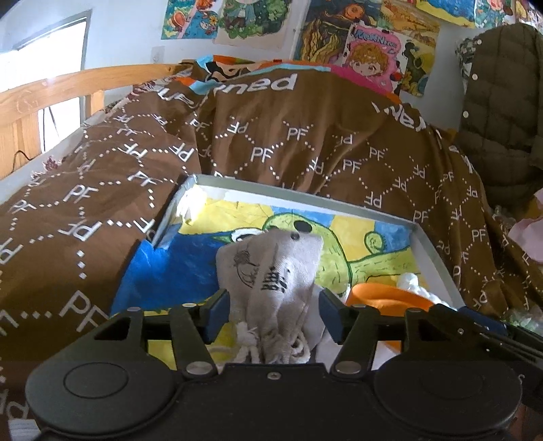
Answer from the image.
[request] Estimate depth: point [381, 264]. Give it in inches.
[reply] 12.4 in
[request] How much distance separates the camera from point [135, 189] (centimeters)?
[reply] 23.0 cm
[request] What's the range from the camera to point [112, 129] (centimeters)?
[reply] 30.7 cm
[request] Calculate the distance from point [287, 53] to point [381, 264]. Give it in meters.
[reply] 0.820 m
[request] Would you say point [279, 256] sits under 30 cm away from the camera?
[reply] Yep
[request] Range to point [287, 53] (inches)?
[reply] 29.4 in
